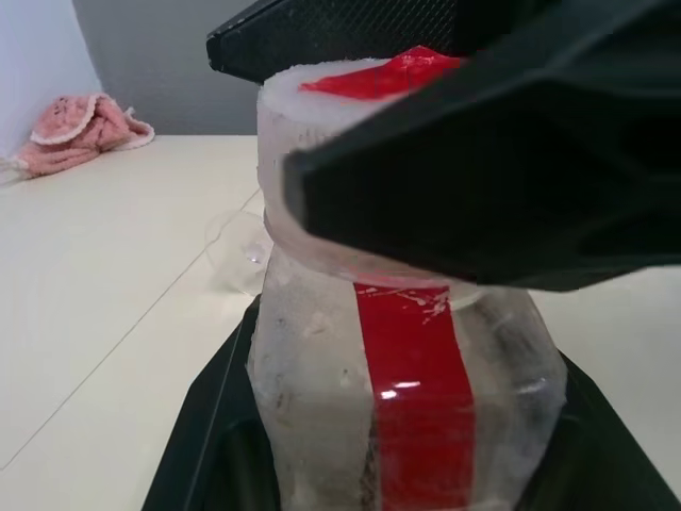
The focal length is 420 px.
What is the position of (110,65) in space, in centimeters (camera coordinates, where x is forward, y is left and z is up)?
(74.3, 41.2, 34.5)

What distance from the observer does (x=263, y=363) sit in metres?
0.060

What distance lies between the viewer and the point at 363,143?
0.054 meters

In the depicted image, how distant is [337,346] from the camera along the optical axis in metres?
0.057

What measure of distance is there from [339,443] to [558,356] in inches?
1.37

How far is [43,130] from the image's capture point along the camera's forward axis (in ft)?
1.978

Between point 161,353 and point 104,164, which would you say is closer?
point 161,353

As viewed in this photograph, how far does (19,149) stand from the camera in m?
0.623

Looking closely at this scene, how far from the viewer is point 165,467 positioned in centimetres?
5.4

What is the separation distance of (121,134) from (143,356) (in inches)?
19.67

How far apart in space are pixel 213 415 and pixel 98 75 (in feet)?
2.921

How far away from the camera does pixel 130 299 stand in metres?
0.309

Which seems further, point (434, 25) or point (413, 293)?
point (434, 25)

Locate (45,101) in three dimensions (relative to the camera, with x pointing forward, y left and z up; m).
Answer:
(0.657, 0.467, 0.248)

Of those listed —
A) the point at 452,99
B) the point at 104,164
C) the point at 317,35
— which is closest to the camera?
the point at 452,99

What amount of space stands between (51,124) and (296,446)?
2.409 ft

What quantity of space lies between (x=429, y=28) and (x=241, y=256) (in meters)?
0.281

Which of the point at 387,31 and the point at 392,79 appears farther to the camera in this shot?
the point at 387,31

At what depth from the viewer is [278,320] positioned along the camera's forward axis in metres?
0.063

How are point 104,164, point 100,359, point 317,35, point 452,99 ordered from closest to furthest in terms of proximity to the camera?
1. point 452,99
2. point 317,35
3. point 100,359
4. point 104,164

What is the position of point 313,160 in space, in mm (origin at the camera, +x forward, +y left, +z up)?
(54, 3, 13)

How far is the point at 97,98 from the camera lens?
62.0 cm
